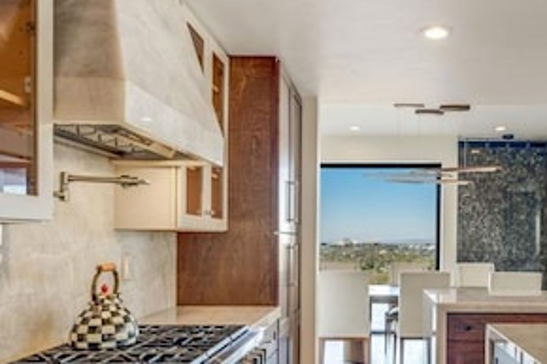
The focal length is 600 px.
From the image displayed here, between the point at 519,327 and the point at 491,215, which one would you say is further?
the point at 491,215

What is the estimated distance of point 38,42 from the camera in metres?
1.65

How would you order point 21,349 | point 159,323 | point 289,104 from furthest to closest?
point 289,104, point 159,323, point 21,349

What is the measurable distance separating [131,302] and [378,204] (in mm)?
5365

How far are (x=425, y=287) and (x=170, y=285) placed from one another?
2719 millimetres

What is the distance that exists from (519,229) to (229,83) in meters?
5.54

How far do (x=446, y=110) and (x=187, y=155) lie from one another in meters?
3.38

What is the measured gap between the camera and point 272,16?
2.97m

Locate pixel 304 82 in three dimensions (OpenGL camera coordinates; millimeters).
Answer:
(235, 675, -4184)

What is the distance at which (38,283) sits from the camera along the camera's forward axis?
7.01 ft

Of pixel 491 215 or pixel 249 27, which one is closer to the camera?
pixel 249 27

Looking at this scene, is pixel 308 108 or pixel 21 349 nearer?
pixel 21 349

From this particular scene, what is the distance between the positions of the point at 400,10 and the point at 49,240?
1773 mm

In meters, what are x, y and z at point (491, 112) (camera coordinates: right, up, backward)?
(2.35, 0.76, -6.20)

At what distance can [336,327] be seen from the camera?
5.34 metres

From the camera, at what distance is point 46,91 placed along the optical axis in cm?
166

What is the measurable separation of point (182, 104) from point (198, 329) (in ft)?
3.08

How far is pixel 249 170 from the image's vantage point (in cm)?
357

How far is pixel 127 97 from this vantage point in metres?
1.69

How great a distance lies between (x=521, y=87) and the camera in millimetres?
4081

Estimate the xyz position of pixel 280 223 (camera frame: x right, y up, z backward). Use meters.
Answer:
(0.05, -0.25, -3.53)

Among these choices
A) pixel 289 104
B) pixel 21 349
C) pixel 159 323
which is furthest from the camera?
pixel 289 104

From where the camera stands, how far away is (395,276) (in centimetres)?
702
